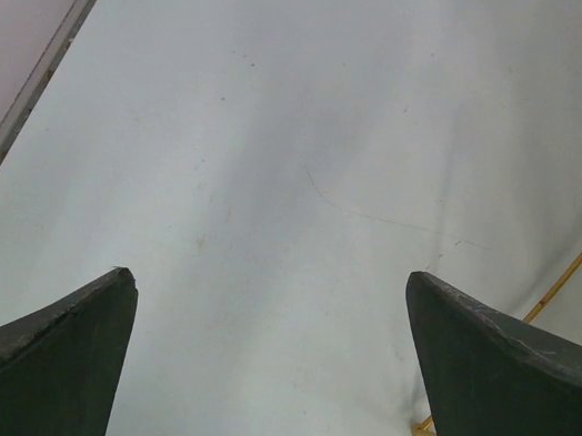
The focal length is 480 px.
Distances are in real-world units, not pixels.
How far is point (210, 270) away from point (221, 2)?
25.3cm

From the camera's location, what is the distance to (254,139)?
0.399 metres

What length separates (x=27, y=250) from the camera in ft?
1.143

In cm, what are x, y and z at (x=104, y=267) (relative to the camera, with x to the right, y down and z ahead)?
(-14.0, 3.7, 35.1)

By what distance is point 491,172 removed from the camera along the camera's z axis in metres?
0.416

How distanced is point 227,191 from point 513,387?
12.41 inches

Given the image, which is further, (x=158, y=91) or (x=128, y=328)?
(x=158, y=91)

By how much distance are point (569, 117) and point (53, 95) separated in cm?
45.6

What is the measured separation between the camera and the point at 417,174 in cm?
40.7

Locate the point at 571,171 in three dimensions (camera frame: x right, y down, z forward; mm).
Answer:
(246, -41, 426)

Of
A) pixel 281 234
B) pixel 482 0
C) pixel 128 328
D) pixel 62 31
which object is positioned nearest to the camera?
pixel 128 328

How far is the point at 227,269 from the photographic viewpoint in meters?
0.362

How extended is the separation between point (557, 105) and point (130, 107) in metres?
0.383

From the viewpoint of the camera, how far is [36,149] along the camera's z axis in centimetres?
37.5

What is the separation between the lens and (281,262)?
14.50 inches

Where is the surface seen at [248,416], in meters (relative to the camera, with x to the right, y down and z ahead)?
(-0.030, 0.139, 0.330)

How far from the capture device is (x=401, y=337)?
1.184 feet

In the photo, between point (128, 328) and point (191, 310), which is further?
point (191, 310)

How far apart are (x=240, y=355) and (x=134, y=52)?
10.75 inches

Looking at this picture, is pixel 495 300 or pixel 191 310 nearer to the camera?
pixel 191 310

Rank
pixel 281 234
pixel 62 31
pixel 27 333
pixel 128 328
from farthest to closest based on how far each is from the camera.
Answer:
1. pixel 62 31
2. pixel 281 234
3. pixel 128 328
4. pixel 27 333

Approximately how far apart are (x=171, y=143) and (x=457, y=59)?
0.900 ft

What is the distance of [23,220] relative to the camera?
14.00 inches
